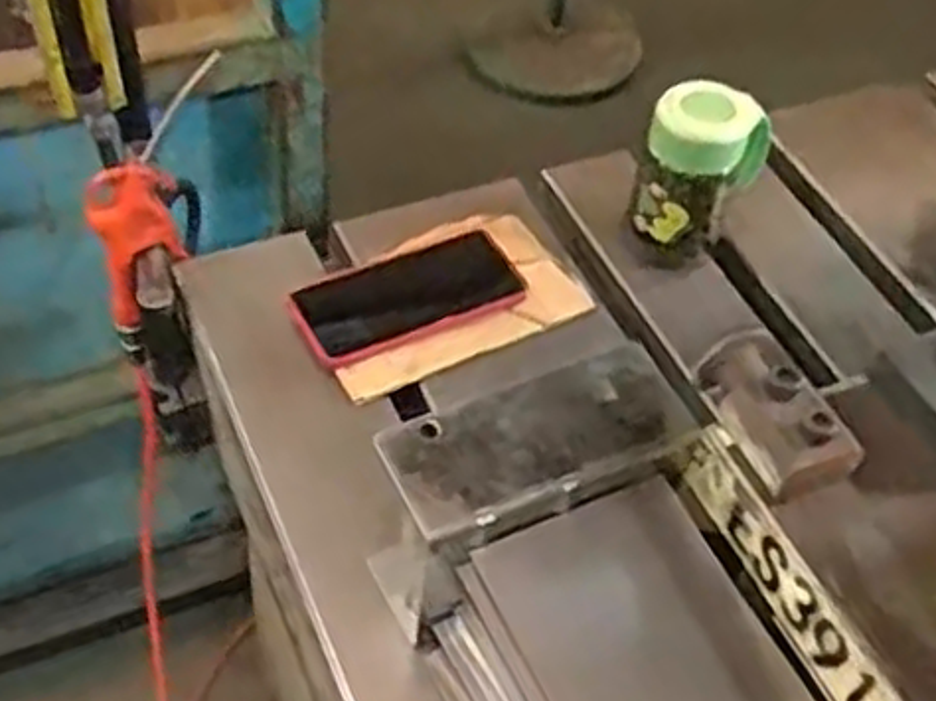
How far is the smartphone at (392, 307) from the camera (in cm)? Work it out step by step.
Edge pixels: (304, 336), (509, 260)
Actual size across the view: about 15.7 cm
Apparent size = sqrt((509 - 304)^2 + (336 - 260)^2) = 219 px
Focal length: about 1150 px
Distance = focal length * actual size / apparent size = 1150 * 15.7 / 219 = 82.4 cm
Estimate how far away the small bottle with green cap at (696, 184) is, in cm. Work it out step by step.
Edge pixels: (724, 83), (668, 268)
Actual size across the view: about 13.9 cm
Apparent size = sqrt((724 - 668)^2 + (268 - 83)^2) = 193 px
Distance = focal length * actual size / apparent size = 1150 * 13.9 / 193 = 82.8 cm
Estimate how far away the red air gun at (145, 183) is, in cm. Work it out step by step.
Edge pixels: (218, 50), (128, 350)
Actual size across the view: about 23.3 cm
Apparent size = sqrt((218 - 128)^2 + (350 - 50)^2) = 313 px
Distance = focal length * actual size / apparent size = 1150 * 23.3 / 313 = 85.6 cm
